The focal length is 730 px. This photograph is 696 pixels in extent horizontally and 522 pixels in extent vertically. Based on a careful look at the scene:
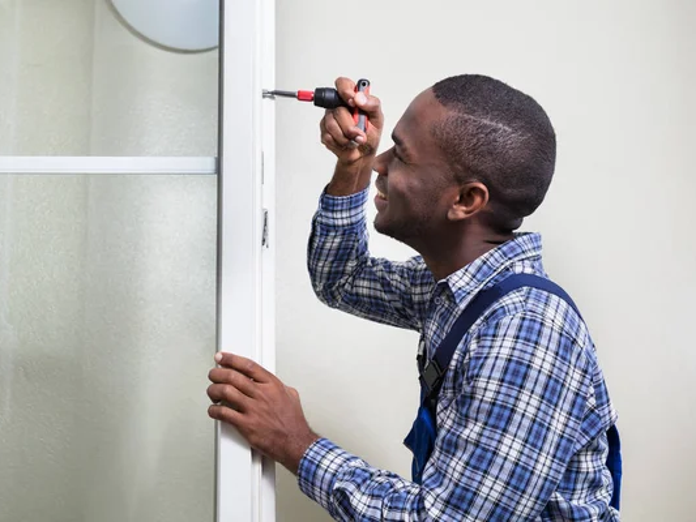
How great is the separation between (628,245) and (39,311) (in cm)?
109

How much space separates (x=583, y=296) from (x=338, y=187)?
636mm

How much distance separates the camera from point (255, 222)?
856 mm

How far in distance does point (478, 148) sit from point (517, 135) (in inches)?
2.0

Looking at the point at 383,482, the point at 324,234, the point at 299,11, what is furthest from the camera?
the point at 299,11

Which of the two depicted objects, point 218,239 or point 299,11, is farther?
point 299,11

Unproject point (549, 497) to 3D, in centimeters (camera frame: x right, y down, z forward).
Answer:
(22, 26, 79)

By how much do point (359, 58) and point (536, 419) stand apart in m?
0.90

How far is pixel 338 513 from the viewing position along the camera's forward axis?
2.75 ft

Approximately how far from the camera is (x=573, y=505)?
33.0 inches

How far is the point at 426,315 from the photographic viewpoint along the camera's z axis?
1.10m

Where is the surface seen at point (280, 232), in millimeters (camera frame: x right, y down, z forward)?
(-132, -55, 1424)

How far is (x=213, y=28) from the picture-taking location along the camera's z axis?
2.89 ft

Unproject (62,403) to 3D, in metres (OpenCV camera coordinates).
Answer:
(-0.34, 0.17, 0.88)

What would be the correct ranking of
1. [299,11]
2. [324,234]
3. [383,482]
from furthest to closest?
[299,11]
[324,234]
[383,482]

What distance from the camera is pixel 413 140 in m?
0.94

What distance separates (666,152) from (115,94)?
1084mm

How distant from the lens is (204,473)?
0.89m

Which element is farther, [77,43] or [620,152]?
[620,152]

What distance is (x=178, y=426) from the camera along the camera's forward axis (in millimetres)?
896

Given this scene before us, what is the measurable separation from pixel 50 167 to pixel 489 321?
1.78ft

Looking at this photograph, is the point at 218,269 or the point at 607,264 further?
the point at 607,264

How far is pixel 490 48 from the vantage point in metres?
1.45
